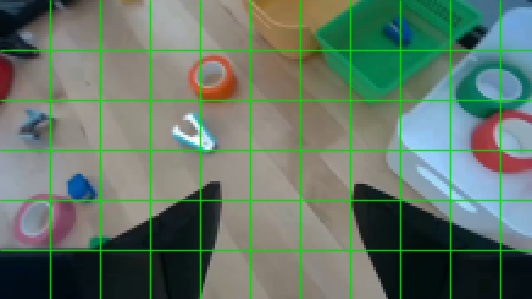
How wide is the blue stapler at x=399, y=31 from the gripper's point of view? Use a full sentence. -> The blue stapler at x=399, y=31 measures 3.5cm across.
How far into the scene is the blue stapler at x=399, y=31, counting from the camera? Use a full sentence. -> Along the camera's viewing axis, the blue stapler at x=399, y=31 is 34.6cm out.
